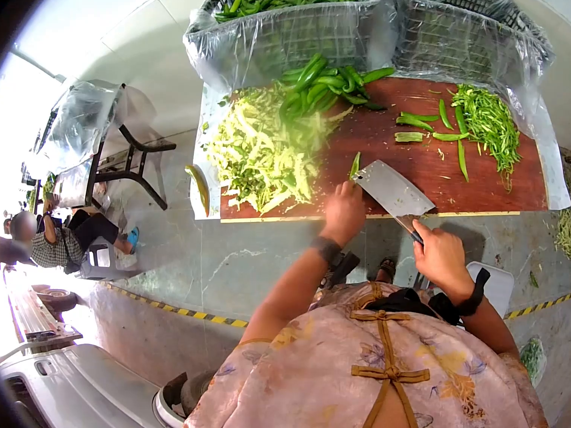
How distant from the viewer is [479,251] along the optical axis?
96.8cm

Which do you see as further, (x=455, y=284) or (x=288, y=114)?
(x=288, y=114)

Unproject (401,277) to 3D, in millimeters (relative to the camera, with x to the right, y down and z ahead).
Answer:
(601, 333, 1065)

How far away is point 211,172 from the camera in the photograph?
0.611 m

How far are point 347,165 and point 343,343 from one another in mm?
398

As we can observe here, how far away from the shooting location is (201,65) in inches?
17.78

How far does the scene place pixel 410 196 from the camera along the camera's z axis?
41.9cm

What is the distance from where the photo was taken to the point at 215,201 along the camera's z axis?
606mm

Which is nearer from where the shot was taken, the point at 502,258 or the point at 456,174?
the point at 456,174

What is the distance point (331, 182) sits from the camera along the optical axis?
1.706 ft

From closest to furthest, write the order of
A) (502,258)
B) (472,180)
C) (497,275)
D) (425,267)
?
1. (425,267)
2. (472,180)
3. (497,275)
4. (502,258)

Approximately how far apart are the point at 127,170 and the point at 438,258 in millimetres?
1488

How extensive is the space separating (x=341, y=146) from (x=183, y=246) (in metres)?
1.250

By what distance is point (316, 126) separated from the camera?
0.523 metres

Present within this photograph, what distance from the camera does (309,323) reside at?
0.275m

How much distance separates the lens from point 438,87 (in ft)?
1.553

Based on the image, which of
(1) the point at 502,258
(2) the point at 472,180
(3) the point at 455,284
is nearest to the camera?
(3) the point at 455,284

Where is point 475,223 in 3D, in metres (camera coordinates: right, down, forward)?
(1.086, 0.042, 0.996)

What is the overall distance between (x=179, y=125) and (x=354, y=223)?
4.749ft

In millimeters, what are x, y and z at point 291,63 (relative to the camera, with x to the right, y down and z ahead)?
(2, -401, 523)

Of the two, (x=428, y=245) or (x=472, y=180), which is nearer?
(x=428, y=245)

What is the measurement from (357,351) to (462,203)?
458mm

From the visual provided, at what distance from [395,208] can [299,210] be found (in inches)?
8.58
